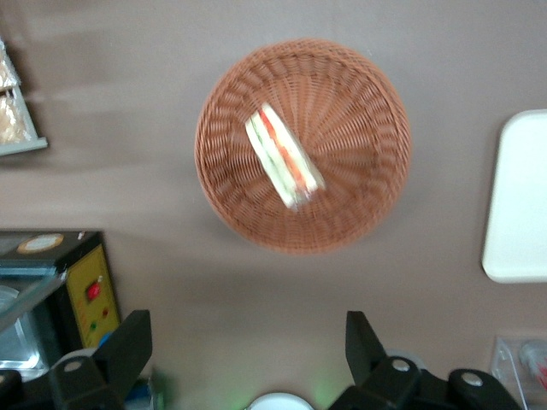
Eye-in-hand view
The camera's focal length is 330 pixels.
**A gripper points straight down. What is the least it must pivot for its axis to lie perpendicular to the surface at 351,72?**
about 65°

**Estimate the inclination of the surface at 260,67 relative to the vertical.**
about 30°

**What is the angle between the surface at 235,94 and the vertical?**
about 33°

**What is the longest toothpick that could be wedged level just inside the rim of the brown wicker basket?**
about 10.8 inches

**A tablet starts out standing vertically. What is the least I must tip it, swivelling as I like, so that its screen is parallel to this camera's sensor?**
about 71°

